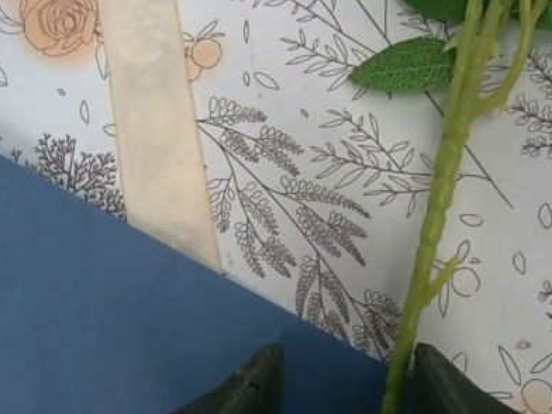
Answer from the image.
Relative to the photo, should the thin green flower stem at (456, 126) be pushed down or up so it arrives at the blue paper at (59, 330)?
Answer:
down
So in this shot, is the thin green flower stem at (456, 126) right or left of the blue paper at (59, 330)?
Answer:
right
